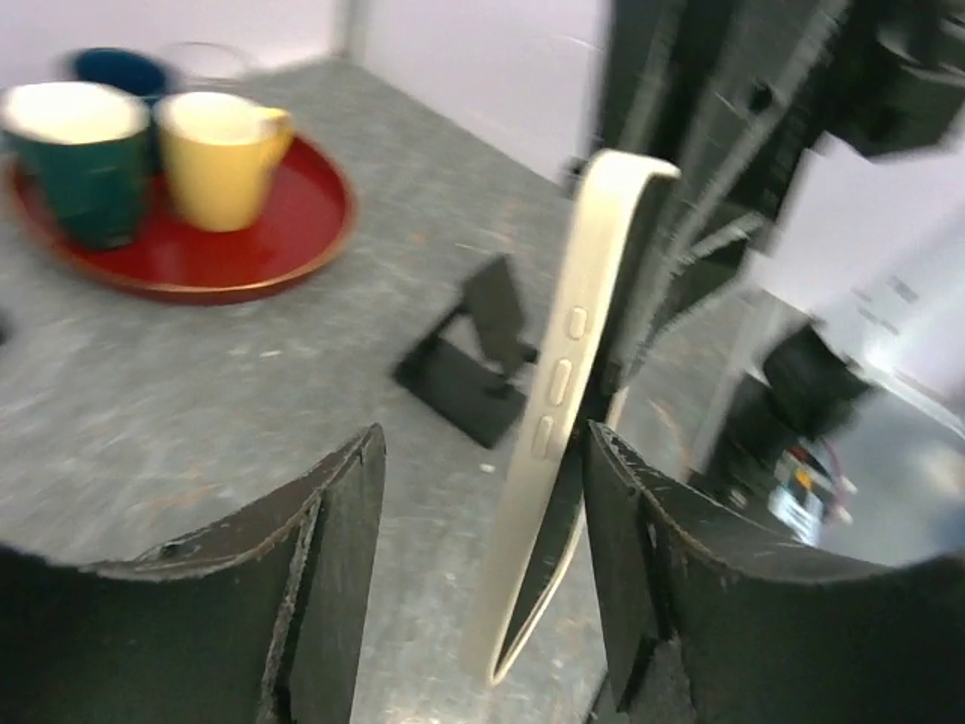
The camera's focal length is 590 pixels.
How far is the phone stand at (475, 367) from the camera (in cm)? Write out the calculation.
Real size ≈ 11.3 cm
Edges: (438, 414), (522, 311)
Size in the image = √((522 − 438)² + (414 − 311)²) = 133 px
Distance = focal length × real size ÷ size in the image = 590 × 11.3 ÷ 133 = 50.1 cm
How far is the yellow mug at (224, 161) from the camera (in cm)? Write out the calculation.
Real size ≈ 12.0 cm
Edges: (224, 94), (224, 231)
Size in the image = 231 − 94 = 137 px
Distance = focal length × real size ÷ size in the image = 590 × 12.0 ÷ 137 = 51.7 cm
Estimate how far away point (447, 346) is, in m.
0.55
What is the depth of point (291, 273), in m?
0.52
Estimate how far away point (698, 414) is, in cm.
61.1
